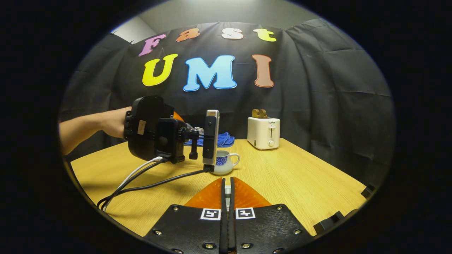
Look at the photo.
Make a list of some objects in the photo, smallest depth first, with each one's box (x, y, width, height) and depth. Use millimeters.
white mug: [213, 150, 27, 25], 300 mm
white toaster: [247, 117, 33, 33], 489 mm
colorful letter sign: [142, 54, 36, 32], 617 mm
blue cloth: [184, 132, 51, 15], 622 mm
colorful letter sign: [183, 55, 54, 36], 645 mm
colorful letter sign: [252, 54, 22, 33], 671 mm

